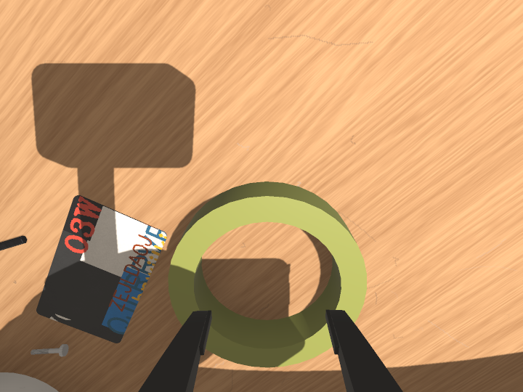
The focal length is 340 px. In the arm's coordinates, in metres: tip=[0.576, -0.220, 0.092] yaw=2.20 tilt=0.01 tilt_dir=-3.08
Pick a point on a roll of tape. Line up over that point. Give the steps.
Roll of tape: pixel (272, 334)
Spot straight below the gripper: (267, 249)
Gap right in the picture ≈ 0.002 m
Gap up in the picture ≈ -0.048 m
Picture right, in the arm's axes = (cos(yaw), sin(yaw)) = (cos(2.20), sin(2.20)) = (-0.589, 0.808)
Picture up, in the arm's axes = (-sin(yaw), cos(yaw)) = (-0.808, -0.589)
Move = gap right * picture right + gap up * picture up = 0.002 * (-0.589, 0.808) + (-0.048) * (-0.808, -0.589) = (0.038, 0.030) m
Target = tip + move = (0.576, -0.220) + (0.038, 0.030) = (0.614, -0.190) m
Length of the move = sqrt(0.038^2 + 0.030^2) = 0.048 m
Lined up before moving (within 0.02 m)? 0.048 >= 0.02, so no
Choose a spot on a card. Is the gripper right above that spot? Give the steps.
Card: pixel (99, 269)
Spot straight below the gripper: (267, 249)
Gap right in the picture ≈ -0.097 m
Gap up in the picture ≈ -0.011 m
Picture right, in the arm's axes = (cos(yaw), sin(yaw)) = (cos(2.20), sin(2.20)) = (-0.589, 0.808)
Picture up, in the arm's axes = (-sin(yaw), cos(yaw)) = (-0.808, -0.589)
Move = gap right * picture right + gap up * picture up = -0.097 * (-0.589, 0.808) + (-0.011) * (-0.808, -0.589) = (0.066, -0.072) m
Target = tip + move = (0.576, -0.220) + (0.066, -0.072) = (0.642, -0.292) m
Length of the move = sqrt(0.066^2 + (-0.072)^2) = 0.098 m
Lined up (within 0.02 m)? 0.098 >= 0.02, so no
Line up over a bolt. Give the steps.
Bolt: pixel (60, 350)
Spot straight below the gripper: (267, 249)
Gap right in the picture ≈ -0.129 m
Gap up in the picture ≈ -0.065 m
Picture right, in the arm's axes = (cos(yaw), sin(yaw)) = (cos(2.20), sin(2.20)) = (-0.589, 0.808)
Picture up, in the arm's axes = (-sin(yaw), cos(yaw)) = (-0.808, -0.589)
Move = gap right * picture right + gap up * picture up = -0.129 * (-0.589, 0.808) + (-0.065) * (-0.808, -0.589) = (0.129, -0.066) m
Target = tip + move = (0.576, -0.220) + (0.129, -0.066) = (0.705, -0.286) m
Length of the move = sqrt(0.129^2 + (-0.066)^2) = 0.145 m
Lined up before moving (within 0.02 m)? 0.145 >= 0.02, so no
